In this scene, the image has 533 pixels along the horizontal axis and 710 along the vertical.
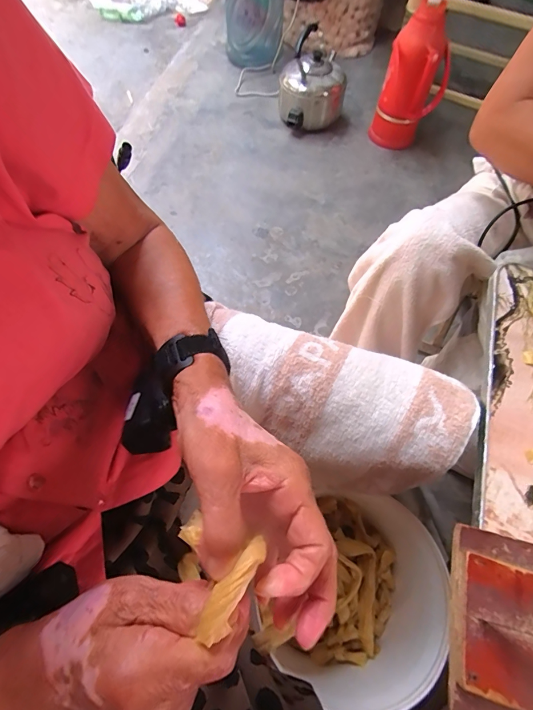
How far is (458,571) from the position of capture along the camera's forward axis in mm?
269

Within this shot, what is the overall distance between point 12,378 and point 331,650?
2.013 ft

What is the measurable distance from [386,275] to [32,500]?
49.8 cm

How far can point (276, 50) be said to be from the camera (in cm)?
178.7

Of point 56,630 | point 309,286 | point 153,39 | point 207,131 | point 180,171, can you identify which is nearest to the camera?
point 56,630

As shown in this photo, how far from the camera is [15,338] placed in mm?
226

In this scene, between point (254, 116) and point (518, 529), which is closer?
point (518, 529)

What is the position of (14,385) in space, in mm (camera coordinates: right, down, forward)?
(-160, 19, 228)

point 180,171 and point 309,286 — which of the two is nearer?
point 309,286

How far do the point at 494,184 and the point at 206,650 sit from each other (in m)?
0.779

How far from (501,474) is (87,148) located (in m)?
0.424

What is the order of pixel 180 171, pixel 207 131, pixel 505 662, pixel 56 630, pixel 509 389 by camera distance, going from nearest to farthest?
pixel 56 630
pixel 505 662
pixel 509 389
pixel 180 171
pixel 207 131

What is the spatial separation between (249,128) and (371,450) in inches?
61.07

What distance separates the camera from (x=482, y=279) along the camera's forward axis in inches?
22.20

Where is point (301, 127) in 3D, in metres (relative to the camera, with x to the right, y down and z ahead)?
(0.143, -0.926, 1.469)

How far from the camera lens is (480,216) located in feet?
1.747

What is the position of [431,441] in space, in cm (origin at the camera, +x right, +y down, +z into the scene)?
(15.3, 8.0, 33.4)

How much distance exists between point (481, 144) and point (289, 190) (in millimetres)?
816

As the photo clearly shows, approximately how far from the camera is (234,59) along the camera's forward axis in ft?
5.898

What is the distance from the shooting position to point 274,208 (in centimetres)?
121.9

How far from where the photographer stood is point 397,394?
1.123 ft

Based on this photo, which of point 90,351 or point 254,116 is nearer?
point 90,351

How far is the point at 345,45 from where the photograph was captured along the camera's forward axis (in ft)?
6.450
